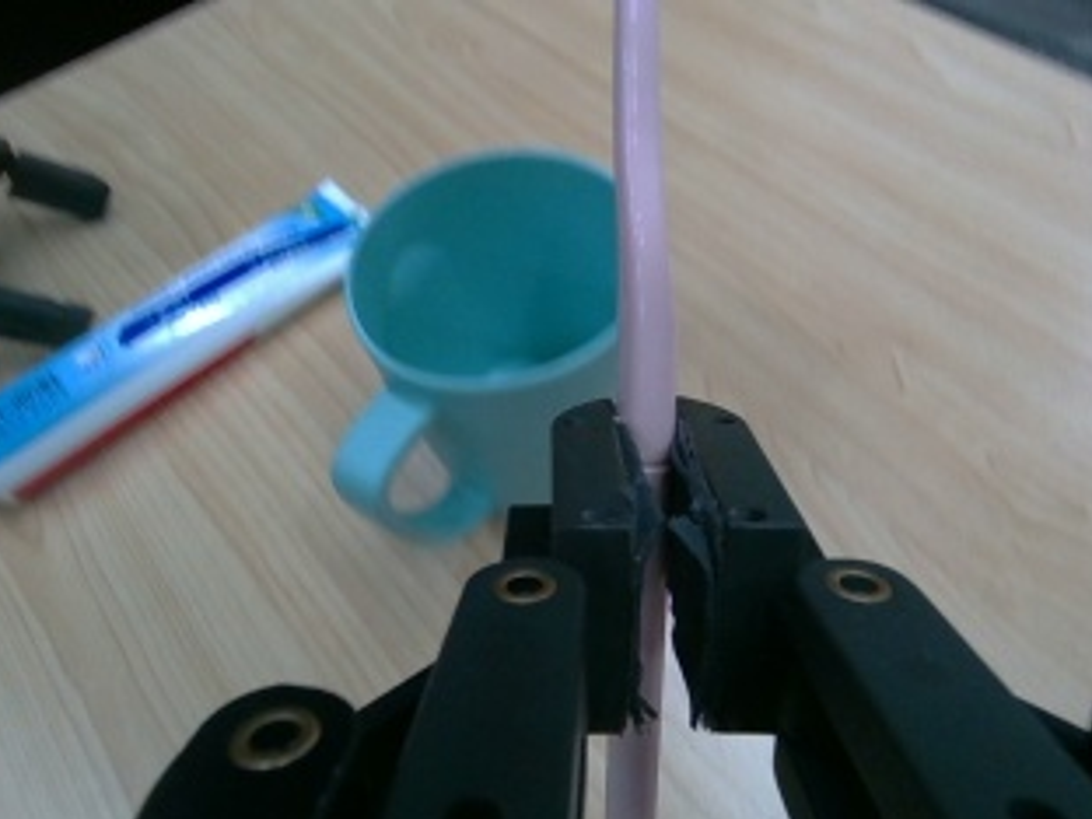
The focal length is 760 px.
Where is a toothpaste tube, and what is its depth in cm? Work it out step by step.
Position in the image: (29, 432)
Opposite edges: (110, 322), (160, 402)
Apparent size = √((160 - 110)² + (402 - 322)²) = 94 px
Real size ≈ 3.6 cm
Distance from the camera = focal length × real size / apparent size = 760 × 3.6 / 94 = 29.1 cm
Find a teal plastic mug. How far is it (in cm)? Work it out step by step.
Position in the image: (481, 278)
Opposite edges: (466, 529), (494, 156)
Apparent size = √((494 - 466)² + (529 - 156)²) = 374 px
Real size ≈ 11.9 cm
Distance from the camera = focal length × real size / apparent size = 760 × 11.9 / 374 = 24.2 cm
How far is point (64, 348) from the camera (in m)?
0.296
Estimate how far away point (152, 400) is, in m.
0.306
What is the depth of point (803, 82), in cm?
39.3
